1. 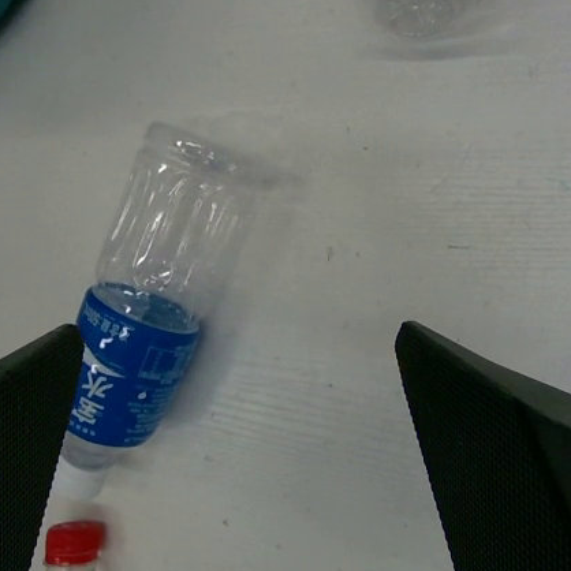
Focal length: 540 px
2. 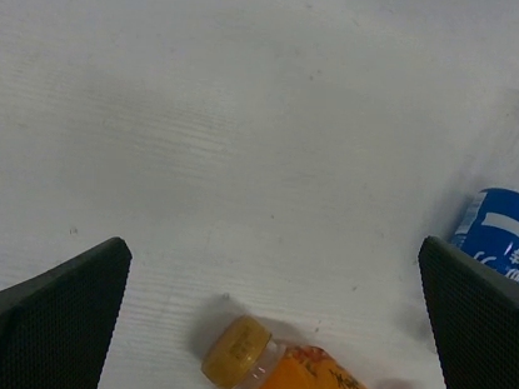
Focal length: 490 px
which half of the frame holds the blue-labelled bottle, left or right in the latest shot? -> right
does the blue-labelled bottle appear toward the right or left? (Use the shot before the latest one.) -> left
